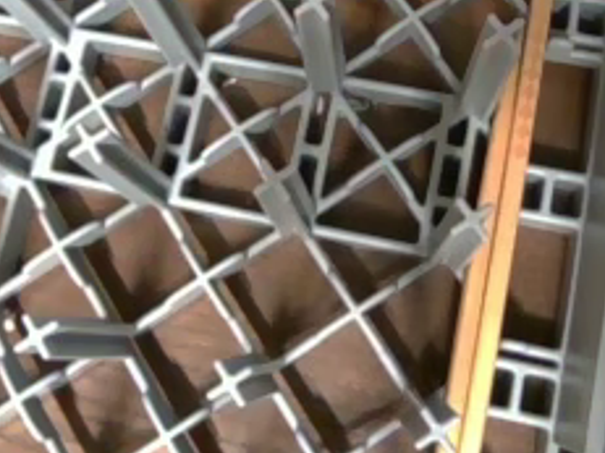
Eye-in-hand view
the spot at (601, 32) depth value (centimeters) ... 30.6
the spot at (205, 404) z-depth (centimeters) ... 30.0
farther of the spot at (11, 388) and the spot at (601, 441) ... spot at (11, 388)
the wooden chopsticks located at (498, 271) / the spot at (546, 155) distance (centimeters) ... 5.0
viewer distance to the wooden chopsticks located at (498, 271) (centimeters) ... 28.7
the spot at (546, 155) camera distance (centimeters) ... 30.7
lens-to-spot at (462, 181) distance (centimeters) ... 29.8
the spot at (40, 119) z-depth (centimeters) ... 31.8
